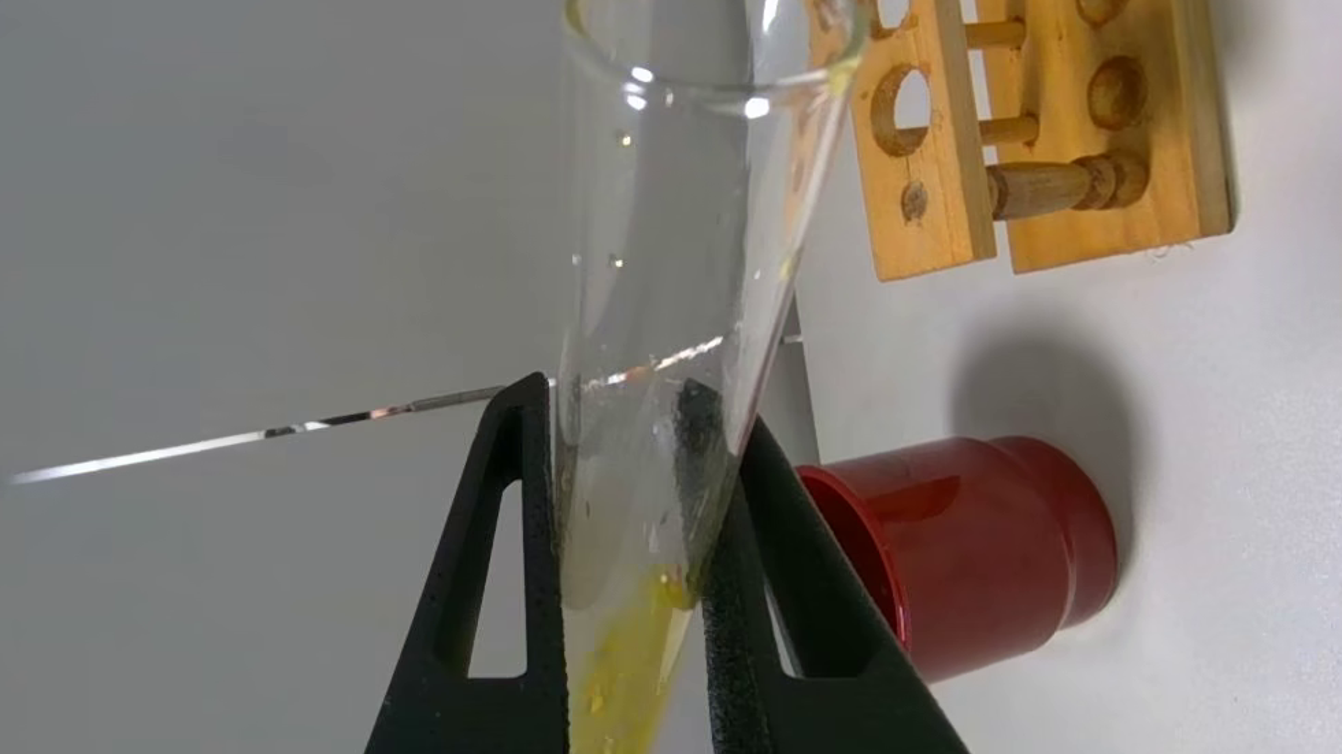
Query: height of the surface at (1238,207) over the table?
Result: 0.000m
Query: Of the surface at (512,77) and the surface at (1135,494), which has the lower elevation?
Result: the surface at (1135,494)
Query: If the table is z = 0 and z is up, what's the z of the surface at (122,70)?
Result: 0.288m
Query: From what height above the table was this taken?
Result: 0.247m
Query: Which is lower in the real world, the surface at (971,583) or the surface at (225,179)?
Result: the surface at (971,583)
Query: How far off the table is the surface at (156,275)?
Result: 0.293m
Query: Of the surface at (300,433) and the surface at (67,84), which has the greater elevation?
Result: the surface at (67,84)
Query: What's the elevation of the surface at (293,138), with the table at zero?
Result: 0.225m
